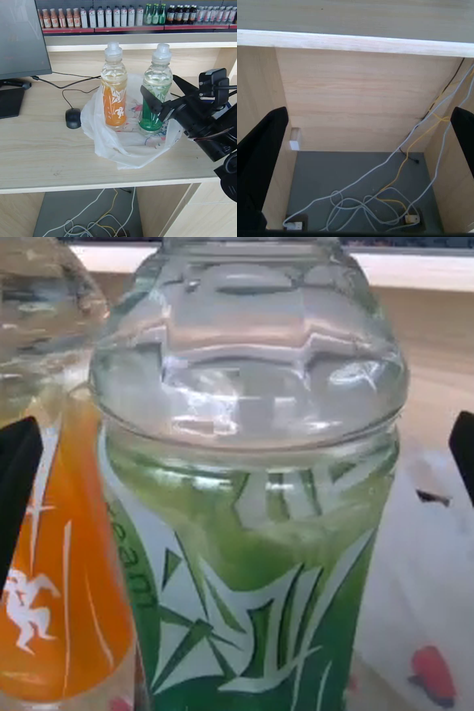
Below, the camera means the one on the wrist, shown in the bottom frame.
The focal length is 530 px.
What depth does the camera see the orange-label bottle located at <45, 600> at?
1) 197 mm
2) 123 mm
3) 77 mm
1
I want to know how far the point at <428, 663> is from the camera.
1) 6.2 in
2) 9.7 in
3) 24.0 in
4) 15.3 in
2
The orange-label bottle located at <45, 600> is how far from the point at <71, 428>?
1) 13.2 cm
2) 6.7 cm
2
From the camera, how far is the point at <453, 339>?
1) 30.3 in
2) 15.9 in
2
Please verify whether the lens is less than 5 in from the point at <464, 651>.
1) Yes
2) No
2
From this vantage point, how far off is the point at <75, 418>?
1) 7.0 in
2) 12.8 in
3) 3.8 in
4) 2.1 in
1
